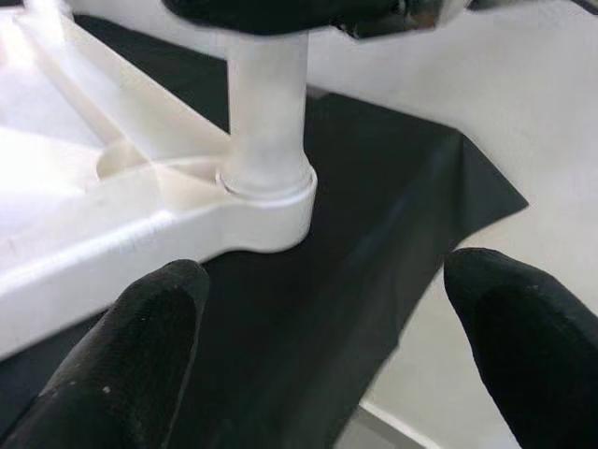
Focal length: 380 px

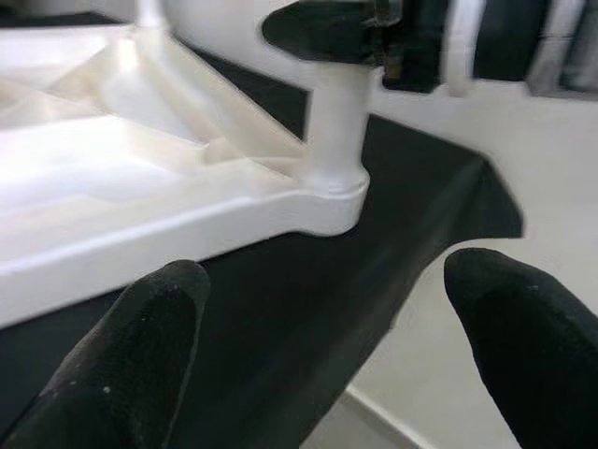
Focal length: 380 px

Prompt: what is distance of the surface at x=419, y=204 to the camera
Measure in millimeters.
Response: 362 millimeters

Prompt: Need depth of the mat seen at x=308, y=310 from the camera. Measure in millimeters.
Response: 249 millimeters

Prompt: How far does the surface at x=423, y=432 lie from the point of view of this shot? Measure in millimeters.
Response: 783 millimeters

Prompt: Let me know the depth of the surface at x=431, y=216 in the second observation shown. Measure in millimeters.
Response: 358 millimeters

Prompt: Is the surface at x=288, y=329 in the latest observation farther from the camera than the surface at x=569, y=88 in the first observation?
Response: Nope

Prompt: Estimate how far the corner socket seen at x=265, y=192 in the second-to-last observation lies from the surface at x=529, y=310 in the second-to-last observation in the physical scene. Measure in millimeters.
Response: 180 millimeters

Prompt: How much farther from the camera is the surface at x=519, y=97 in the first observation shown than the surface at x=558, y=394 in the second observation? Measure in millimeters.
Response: 287 millimeters

